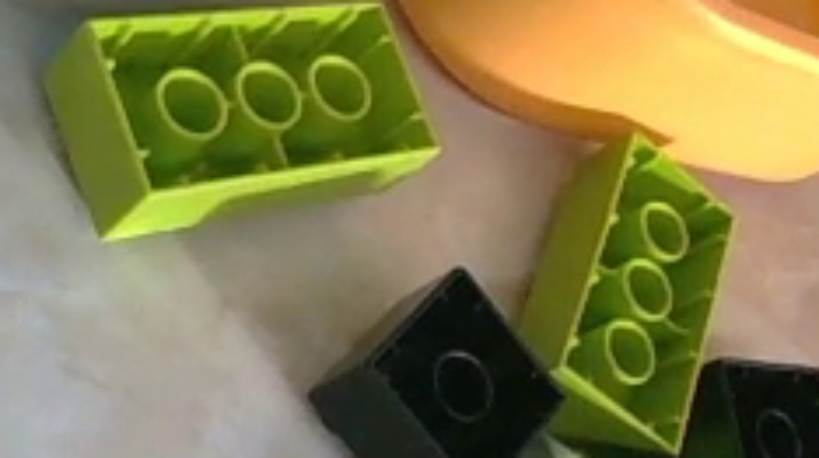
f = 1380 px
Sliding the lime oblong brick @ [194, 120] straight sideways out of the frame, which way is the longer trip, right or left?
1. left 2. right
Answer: 2.
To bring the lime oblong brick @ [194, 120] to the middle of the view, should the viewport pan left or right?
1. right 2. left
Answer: 2.
